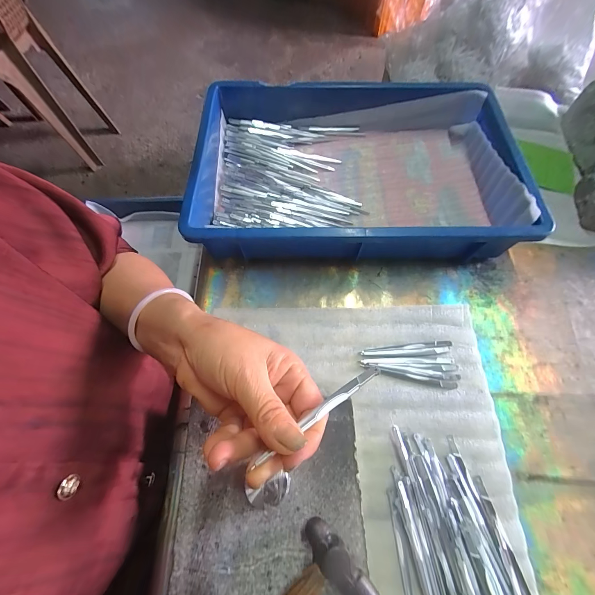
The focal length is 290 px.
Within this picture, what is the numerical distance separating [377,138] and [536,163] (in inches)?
10.50

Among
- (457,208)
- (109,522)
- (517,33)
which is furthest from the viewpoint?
(517,33)

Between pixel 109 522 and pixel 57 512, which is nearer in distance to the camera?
pixel 57 512

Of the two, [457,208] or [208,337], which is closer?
[208,337]

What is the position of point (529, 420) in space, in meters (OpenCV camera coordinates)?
(0.252, 0.133, 0.311)

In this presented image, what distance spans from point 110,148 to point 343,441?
1.629 m

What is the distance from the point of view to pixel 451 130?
0.481 metres

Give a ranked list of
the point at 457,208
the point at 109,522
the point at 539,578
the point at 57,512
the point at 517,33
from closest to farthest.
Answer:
the point at 57,512 < the point at 109,522 < the point at 539,578 < the point at 457,208 < the point at 517,33

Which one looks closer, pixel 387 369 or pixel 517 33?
pixel 387 369

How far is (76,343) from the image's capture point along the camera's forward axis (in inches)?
8.69

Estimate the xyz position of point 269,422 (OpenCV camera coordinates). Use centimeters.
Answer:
(-1.7, 7.4, 17.1)

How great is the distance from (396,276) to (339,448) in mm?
231

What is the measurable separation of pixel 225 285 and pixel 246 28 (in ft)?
6.405

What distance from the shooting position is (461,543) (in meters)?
0.256

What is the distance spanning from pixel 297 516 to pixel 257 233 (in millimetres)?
270

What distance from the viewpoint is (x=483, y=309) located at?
1.205 ft

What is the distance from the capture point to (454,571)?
25.1cm

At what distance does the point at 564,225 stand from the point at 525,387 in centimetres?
25.7

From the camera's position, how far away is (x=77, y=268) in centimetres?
25.1

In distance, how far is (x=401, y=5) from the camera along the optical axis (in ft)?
4.570

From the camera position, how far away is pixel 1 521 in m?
0.160

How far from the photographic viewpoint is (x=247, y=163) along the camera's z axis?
0.447 metres

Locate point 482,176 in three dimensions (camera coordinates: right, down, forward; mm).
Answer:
(274, -180, 426)
